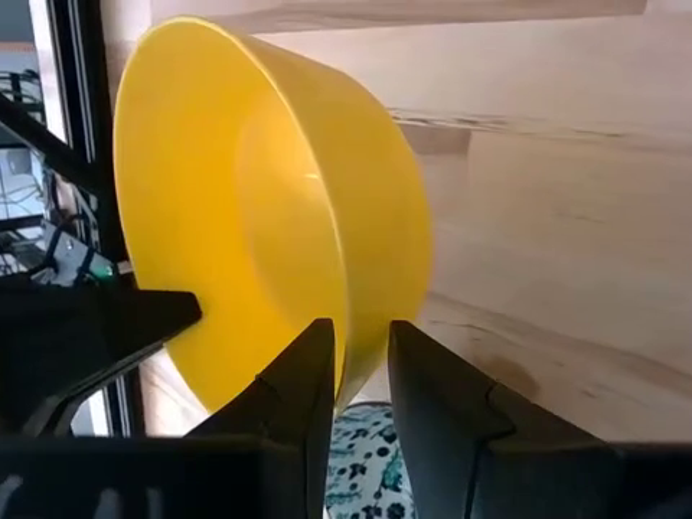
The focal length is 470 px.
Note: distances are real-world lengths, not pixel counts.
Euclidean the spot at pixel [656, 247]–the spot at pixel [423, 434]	0.143 m.
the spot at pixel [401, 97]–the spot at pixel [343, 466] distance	0.196 m.
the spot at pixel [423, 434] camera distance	0.081 m.
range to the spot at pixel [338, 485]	0.252 m.
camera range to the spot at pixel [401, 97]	0.232 m.
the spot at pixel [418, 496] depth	0.083 m.
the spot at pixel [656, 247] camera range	0.175 m.
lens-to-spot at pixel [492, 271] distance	0.221 m.
